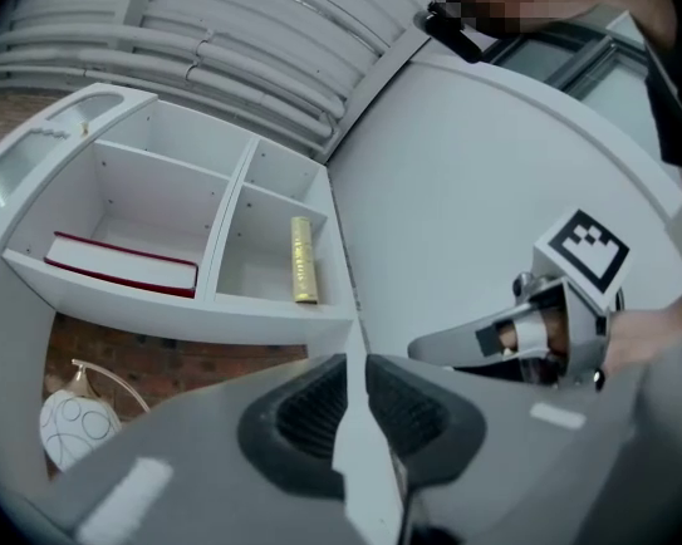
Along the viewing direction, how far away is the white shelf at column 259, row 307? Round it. The camera is 31 cm from the white shelf at column 259, row 307.
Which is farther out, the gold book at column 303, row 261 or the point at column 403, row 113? I'd go with the point at column 403, row 113.
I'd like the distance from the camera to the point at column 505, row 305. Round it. About 42 cm.
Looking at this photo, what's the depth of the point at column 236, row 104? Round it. I'd estimate 87 cm.
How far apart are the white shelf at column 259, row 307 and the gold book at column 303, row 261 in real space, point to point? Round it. 13 cm
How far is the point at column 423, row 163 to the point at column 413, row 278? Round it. Just about 51 cm.
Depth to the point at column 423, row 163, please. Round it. Somewhere near 72 cm.
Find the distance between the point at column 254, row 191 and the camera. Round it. Roughly 44 cm.
